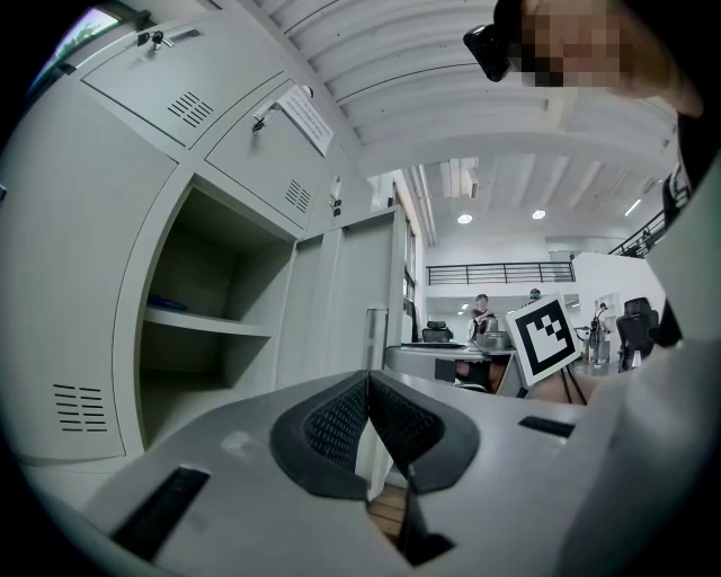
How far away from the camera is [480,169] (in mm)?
3427

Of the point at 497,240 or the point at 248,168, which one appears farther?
the point at 497,240

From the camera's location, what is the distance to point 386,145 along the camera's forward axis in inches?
50.88

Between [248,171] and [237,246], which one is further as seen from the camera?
[237,246]

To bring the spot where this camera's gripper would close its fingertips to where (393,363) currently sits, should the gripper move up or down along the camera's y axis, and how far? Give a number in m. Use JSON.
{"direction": "down", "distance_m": 0.028}

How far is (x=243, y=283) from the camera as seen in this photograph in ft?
1.532

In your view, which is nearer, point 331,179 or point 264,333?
point 264,333

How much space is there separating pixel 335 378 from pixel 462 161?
5359 mm

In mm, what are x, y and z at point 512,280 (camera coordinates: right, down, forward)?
(5241, -278, 4870)

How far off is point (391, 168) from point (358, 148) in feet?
1.235

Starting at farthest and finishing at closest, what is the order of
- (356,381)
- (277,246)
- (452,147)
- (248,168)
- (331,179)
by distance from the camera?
(452,147) > (331,179) > (277,246) > (248,168) > (356,381)

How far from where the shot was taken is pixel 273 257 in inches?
16.57

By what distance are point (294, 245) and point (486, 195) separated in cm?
602.1

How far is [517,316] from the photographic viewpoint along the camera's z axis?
11.5 cm

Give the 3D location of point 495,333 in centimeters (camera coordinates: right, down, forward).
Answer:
(13.5, 4.6, 14.6)

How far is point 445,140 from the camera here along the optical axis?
104.2 cm

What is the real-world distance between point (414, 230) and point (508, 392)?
6266 millimetres

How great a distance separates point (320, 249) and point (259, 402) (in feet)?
0.997

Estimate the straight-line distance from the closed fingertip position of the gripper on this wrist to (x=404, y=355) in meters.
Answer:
0.070

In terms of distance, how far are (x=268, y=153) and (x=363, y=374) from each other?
16.88 inches

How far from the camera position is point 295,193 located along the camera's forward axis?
354 millimetres

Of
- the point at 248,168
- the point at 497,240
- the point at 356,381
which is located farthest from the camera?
the point at 497,240

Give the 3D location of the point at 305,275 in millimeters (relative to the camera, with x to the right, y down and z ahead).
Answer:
(-118, -26, 340)

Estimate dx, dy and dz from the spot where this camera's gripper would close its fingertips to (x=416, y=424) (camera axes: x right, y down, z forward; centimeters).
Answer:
(1.6, 0.9, -4.6)

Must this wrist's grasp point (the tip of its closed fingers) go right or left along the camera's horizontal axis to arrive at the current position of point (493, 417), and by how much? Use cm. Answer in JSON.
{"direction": "right", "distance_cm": 4.4}

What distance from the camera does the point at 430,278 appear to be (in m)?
6.175

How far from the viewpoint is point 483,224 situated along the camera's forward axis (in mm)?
5324
